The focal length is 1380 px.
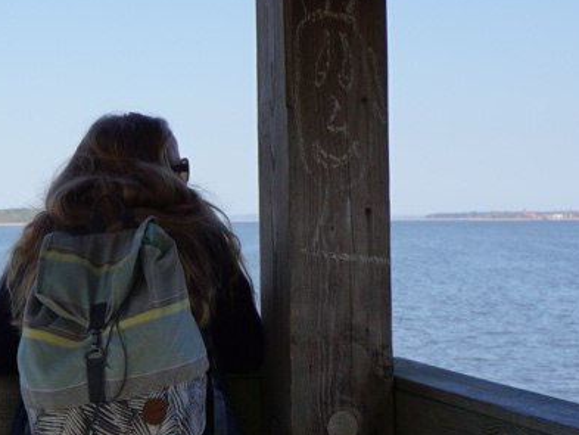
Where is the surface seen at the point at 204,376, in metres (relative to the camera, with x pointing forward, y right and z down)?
(2.36, -0.15, 0.27)

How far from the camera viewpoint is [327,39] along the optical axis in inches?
108

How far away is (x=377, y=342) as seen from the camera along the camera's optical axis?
2.77 metres

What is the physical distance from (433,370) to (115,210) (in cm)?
77

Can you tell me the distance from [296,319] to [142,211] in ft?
1.50

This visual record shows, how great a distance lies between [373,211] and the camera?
109 inches

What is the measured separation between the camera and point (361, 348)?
2.77 metres

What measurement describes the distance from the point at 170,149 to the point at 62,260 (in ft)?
1.20

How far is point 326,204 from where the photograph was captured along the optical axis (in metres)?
2.74

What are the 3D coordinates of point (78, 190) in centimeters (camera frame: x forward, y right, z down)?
(237, -36, -5)

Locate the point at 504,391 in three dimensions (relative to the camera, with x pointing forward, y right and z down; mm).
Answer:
(2620, 368, 309)

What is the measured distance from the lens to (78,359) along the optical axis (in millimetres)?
2227

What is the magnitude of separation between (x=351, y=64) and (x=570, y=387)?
27304mm

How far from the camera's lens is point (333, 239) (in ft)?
9.02

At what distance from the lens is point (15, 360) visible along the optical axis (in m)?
2.52

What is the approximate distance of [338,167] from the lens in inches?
108
